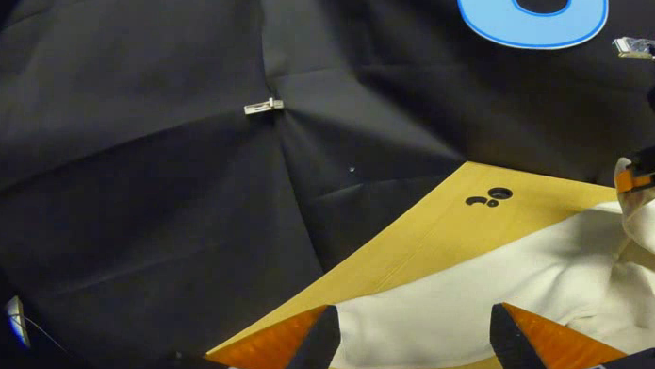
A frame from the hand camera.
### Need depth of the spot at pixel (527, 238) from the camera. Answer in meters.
0.414 m

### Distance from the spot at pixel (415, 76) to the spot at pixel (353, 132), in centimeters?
22.0 cm

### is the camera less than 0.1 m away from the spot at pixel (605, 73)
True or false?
false

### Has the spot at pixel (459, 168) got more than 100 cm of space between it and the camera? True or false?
false

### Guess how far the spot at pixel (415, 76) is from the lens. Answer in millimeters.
624 mm

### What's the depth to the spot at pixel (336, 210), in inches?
32.1 in

